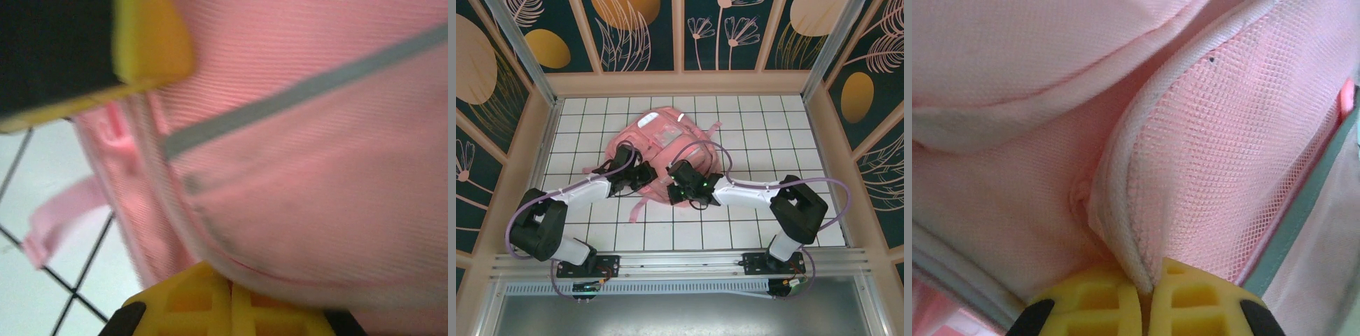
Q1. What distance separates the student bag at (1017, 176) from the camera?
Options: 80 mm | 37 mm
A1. 80 mm

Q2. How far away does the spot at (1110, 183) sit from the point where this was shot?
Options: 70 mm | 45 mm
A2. 70 mm

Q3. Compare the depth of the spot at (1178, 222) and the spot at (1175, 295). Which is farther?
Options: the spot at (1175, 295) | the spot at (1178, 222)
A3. the spot at (1178, 222)

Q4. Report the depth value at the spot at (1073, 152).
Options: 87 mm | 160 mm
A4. 87 mm

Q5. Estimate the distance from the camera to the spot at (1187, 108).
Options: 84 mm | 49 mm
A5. 84 mm

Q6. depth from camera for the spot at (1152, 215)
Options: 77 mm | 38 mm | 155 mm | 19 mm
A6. 77 mm

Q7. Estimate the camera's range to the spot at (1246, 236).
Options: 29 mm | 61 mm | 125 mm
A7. 125 mm

